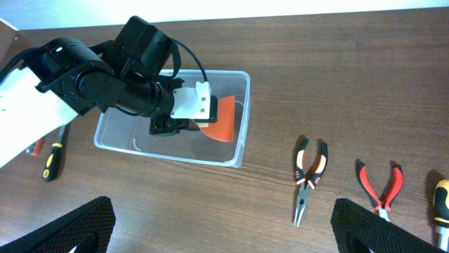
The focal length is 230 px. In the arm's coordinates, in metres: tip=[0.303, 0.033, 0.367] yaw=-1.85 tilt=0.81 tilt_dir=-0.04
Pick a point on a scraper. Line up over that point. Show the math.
Scraper: pixel (224, 126)
Spot straight below the gripper: (270, 210)
Error right in the image ≈ -0.079 m
Error up in the image ≈ 0.159 m
Image right, in the arm's axes = (cos(yaw), sin(yaw)) = (cos(-1.85), sin(-1.85)) = (-0.276, -0.961)
Image up, in the arm's axes = (-sin(yaw), cos(yaw)) = (0.961, -0.276)
Move = error right * image right + error up * image up = -0.079 * (-0.276, -0.961) + 0.159 * (0.961, -0.276) = (0.175, 0.032) m
Target = tip + move = (0.303, 0.033) + (0.175, 0.032) = (0.478, 0.065) m
Distance to move = sqrt(0.175^2 + 0.032^2) = 0.178 m
Lined up before the move (within 0.02 m)? 0.178 >= 0.02, so no
